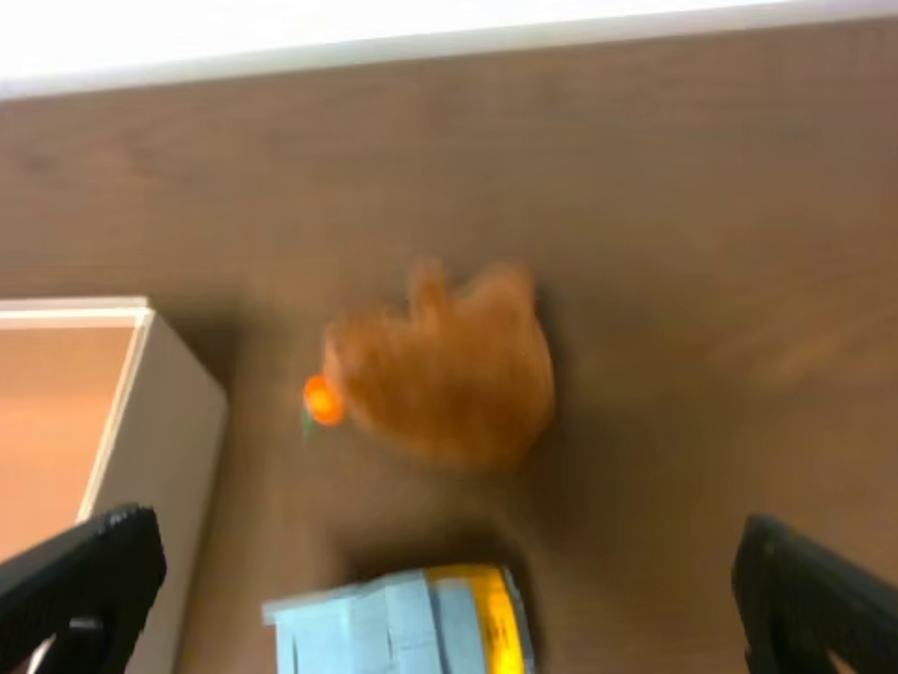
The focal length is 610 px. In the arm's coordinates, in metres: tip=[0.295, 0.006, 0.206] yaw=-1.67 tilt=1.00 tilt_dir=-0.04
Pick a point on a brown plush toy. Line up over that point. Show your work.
Brown plush toy: pixel (438, 373)
Where the gripper would land: (479, 652)
Gap right in the picture ≈ -0.014 m
Gap up in the picture ≈ 0.113 m
Picture right, in the arm's axes = (cos(yaw), sin(yaw)) = (cos(-1.67), sin(-1.67)) = (-0.099, -0.995)
Picture up, in the arm's axes = (-sin(yaw), cos(yaw)) = (0.995, -0.099)
Move = gap right × picture right + gap up × picture up = -0.014 × (-0.099, -0.995) + 0.113 × (0.995, -0.099) = (0.114, 0.003) m
Goal = tip + move = (0.295, 0.006) + (0.114, 0.003) = (0.409, 0.009) m
Distance to move = √(0.114² + 0.003²) = 0.114 m
Lined up before the move (within 0.02 m)? 0.114 ≥ 0.02, so no
